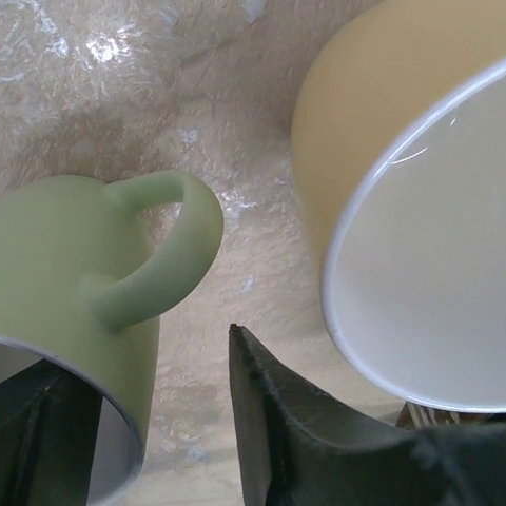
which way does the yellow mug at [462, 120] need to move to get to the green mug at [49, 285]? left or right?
Left.

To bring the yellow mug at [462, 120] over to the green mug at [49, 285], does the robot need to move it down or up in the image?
Down.

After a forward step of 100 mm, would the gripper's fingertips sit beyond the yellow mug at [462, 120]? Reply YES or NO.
YES.

